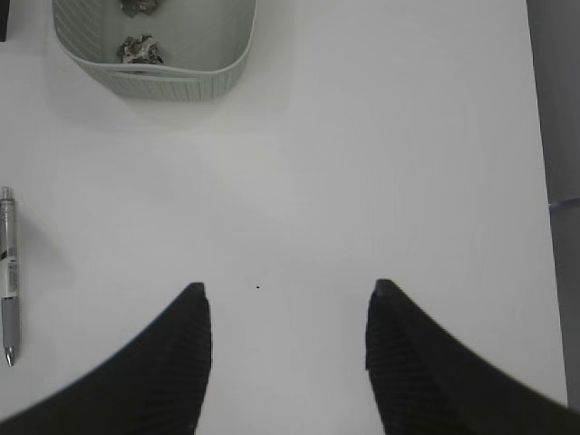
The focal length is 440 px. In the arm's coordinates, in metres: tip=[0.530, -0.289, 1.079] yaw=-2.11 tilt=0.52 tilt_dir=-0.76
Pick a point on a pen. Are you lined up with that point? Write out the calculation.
Pen: at (9, 253)
Spot straight below the gripper: (242, 252)
Offset right in the image ≈ -0.197 m
Offset up in the image ≈ 0.003 m
Image right, in the arm's axes = (cos(yaw), sin(yaw)) = (cos(-2.11), sin(-2.11)) = (-0.513, -0.858)
Image up, in the arm's axes = (-sin(yaw), cos(yaw)) = (0.858, -0.513)
Move = offset right × image right + offset up × image up = -0.197 × (-0.513, -0.858) + 0.003 × (0.858, -0.513) = (0.104, 0.167) m
Target = tip + move = (0.530, -0.289) + (0.104, 0.167) = (0.634, -0.122) m
Distance to move = √(0.104² + 0.167²) = 0.197 m
Lined up (within 0.02 m)? 0.197 ≥ 0.02, so no
